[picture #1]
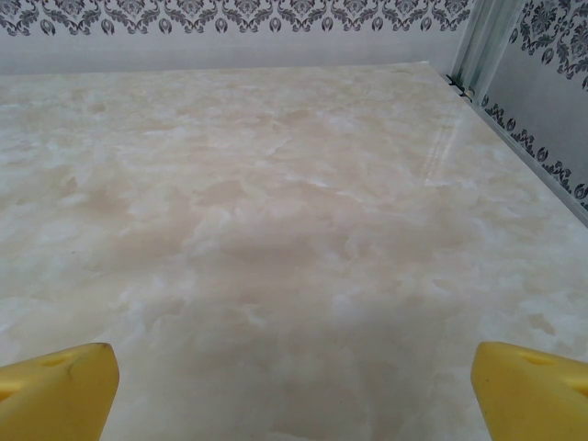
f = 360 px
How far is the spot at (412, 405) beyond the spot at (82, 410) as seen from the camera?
8.6 cm.
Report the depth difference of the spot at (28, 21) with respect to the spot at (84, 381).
28.8 cm.
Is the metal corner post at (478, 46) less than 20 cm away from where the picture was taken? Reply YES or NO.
NO.
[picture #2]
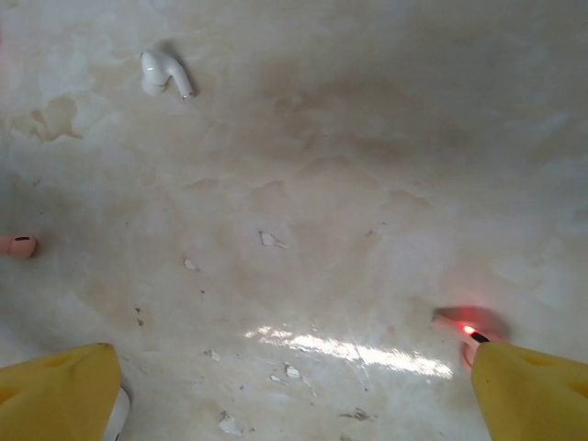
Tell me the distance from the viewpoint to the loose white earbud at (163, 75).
19.2 cm.
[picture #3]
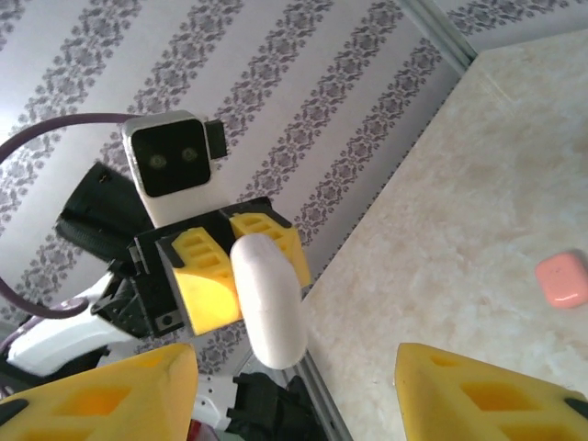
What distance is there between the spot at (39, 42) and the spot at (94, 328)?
51.6 cm.
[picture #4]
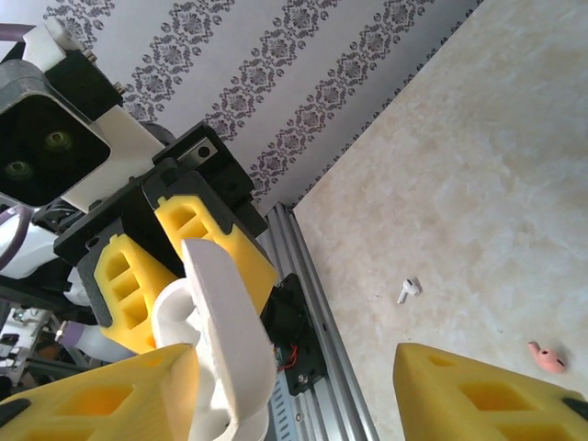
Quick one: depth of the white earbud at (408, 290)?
43.9 cm.
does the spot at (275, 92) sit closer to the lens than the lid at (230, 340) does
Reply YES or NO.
NO.
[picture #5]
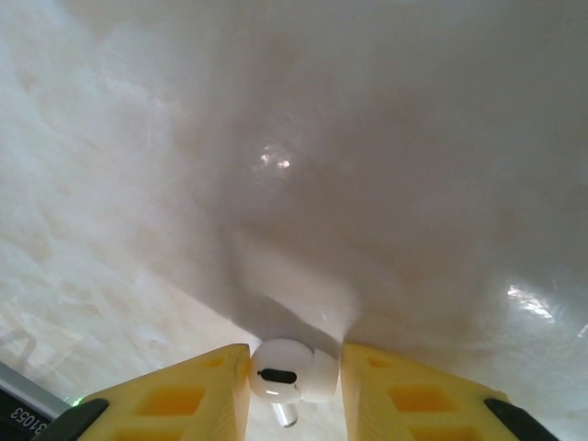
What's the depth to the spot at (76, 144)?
8.8 cm.
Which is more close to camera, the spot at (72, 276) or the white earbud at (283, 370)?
The white earbud at (283, 370).
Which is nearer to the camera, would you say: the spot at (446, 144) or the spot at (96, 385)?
The spot at (446, 144).
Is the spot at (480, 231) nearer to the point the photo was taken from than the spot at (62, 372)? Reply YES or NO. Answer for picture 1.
NO.
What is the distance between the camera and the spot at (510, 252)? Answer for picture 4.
37.7 cm.
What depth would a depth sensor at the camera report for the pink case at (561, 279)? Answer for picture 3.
37.7 cm.
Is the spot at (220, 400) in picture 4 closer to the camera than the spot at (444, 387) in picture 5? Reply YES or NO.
NO.
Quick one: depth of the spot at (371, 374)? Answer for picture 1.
17.6 cm.
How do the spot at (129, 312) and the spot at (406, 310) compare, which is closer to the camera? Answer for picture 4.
The spot at (129, 312).
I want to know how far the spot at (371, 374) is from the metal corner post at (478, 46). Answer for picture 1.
43.0 cm.
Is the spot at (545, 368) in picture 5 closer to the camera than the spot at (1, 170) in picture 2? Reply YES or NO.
YES.
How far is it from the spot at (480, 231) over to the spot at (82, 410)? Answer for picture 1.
24.4 cm.
